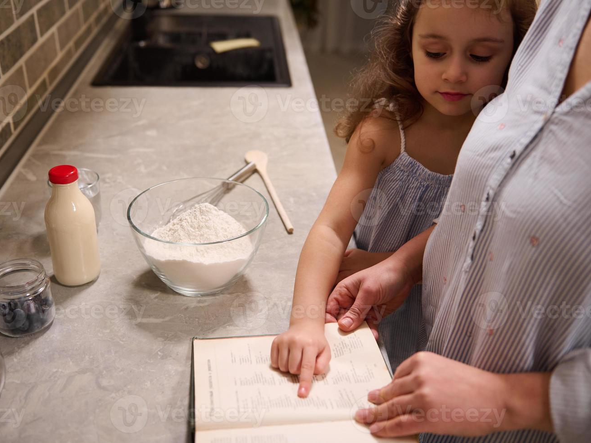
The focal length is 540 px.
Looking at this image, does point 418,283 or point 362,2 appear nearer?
point 418,283

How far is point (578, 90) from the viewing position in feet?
2.13

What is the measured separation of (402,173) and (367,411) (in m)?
0.52

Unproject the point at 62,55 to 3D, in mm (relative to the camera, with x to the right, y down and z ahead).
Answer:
(-722, -514, 1654)

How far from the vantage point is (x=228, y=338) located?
0.79m

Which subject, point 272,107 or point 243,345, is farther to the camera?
point 272,107

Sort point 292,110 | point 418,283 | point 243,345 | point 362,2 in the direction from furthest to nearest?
1. point 362,2
2. point 292,110
3. point 418,283
4. point 243,345

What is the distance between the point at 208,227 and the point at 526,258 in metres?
0.50

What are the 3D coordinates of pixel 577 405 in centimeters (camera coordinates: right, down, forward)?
(32, 21, 62)

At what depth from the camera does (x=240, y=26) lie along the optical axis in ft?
7.64

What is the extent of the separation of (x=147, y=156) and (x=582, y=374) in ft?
3.43

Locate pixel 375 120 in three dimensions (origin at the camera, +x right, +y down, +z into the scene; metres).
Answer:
(0.16, -0.20, 1.07)

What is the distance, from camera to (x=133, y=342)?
81 centimetres

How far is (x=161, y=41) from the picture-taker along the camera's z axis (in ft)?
7.31

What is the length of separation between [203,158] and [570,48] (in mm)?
871

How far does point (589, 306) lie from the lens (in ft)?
2.08

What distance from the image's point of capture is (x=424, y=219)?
1.11 meters

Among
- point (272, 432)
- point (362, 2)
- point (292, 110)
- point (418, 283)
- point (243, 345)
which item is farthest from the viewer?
point (362, 2)

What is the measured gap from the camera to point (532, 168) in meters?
0.66

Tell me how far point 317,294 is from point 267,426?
263 mm

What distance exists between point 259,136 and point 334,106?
2214 mm

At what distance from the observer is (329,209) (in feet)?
3.32
